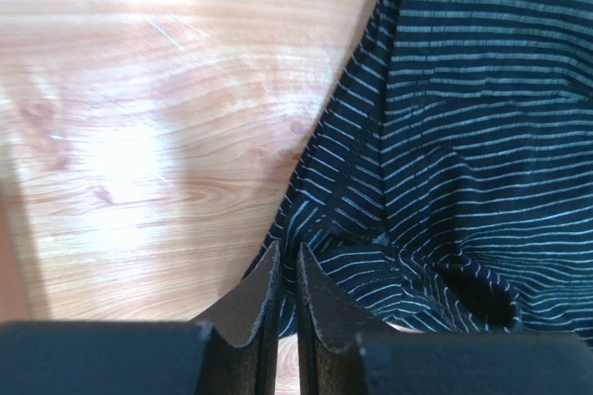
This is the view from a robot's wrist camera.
Camera view: the fabric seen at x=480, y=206 left or right of the gripper? Return JSON.
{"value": "right"}
how much further forward from the jaw tips to the fabric
Use cm. Return JSON.
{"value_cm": 3}
